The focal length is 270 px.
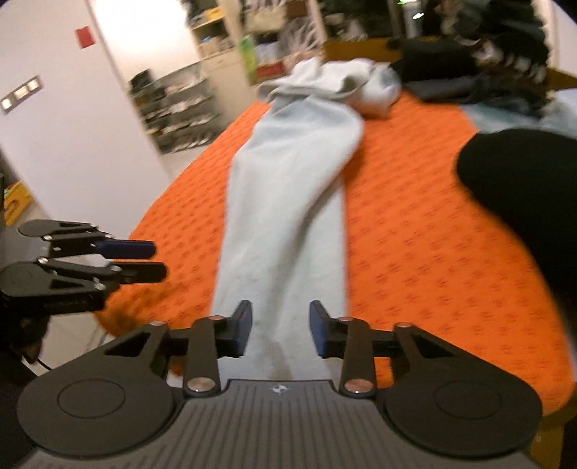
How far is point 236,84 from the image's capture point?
236.7cm

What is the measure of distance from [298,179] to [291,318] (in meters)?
0.17

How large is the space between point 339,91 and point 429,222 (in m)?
0.30

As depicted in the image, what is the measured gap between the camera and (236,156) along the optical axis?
1.418 feet

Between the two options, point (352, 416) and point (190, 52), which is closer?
point (352, 416)

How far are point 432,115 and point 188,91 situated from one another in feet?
8.84

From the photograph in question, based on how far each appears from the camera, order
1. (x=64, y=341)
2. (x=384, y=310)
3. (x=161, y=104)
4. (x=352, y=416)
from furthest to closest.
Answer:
(x=161, y=104), (x=64, y=341), (x=384, y=310), (x=352, y=416)

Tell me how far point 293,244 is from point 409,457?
22.8 centimetres

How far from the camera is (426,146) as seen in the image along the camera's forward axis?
0.37 metres

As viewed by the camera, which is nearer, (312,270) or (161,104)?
(312,270)

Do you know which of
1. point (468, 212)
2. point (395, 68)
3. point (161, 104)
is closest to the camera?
point (468, 212)

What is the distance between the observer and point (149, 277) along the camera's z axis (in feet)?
0.77

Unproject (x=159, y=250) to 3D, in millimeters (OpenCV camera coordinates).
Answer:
(-169, 10, 349)

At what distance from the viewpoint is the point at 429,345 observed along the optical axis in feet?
0.25

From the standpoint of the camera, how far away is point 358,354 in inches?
2.82

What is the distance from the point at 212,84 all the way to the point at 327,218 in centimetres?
278.2

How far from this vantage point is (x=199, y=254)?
0.32 metres

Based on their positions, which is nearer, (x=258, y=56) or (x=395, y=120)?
(x=395, y=120)

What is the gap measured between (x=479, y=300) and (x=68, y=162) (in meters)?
1.64

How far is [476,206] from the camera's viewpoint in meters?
0.26

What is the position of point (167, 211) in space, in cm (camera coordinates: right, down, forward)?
(-18.6, -5.3, 41.3)

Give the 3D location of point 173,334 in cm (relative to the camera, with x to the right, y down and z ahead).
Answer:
(-3.9, 3.2, 8.7)

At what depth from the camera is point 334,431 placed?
0.04 m
